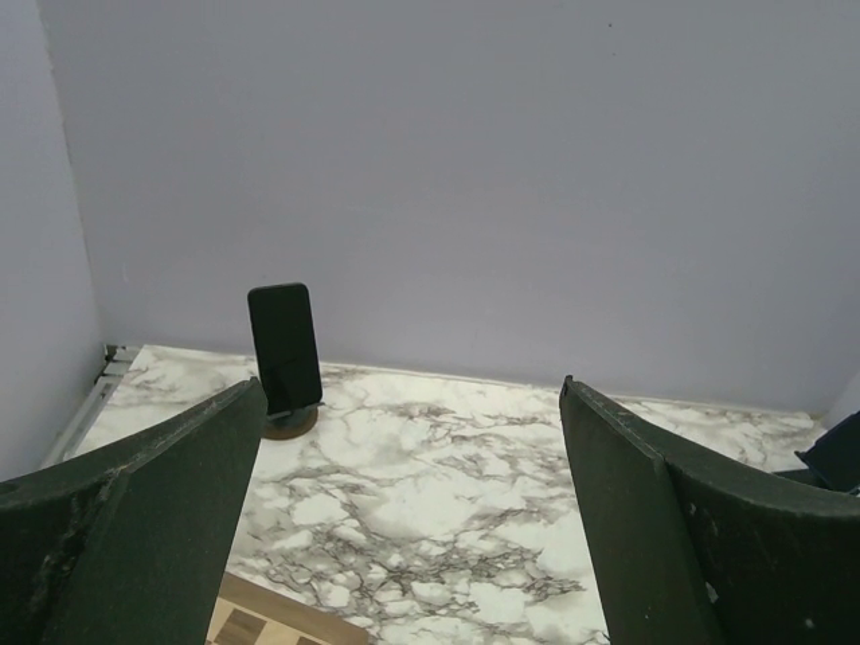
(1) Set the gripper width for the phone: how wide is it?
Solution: 6.7 cm
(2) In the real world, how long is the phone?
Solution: 14.6 cm
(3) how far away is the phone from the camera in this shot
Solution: 60.2 cm
